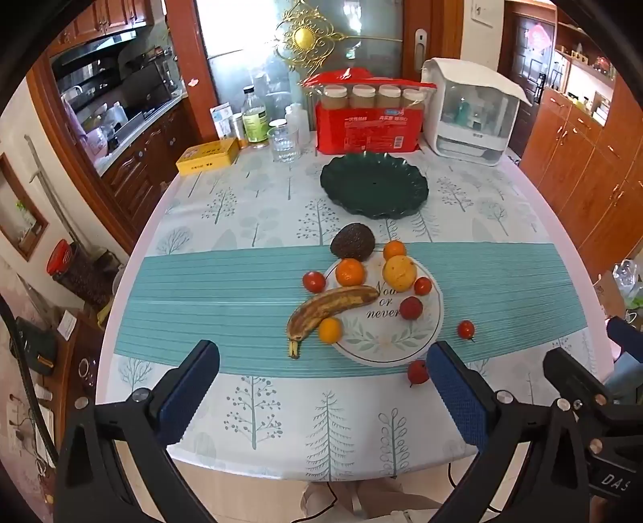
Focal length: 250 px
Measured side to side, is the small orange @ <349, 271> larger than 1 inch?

Yes

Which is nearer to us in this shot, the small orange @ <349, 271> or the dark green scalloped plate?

I'd say the small orange.

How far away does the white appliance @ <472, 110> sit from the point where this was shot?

It's about 18.3 inches away.

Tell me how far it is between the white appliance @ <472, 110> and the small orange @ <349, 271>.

approx 22.9 inches

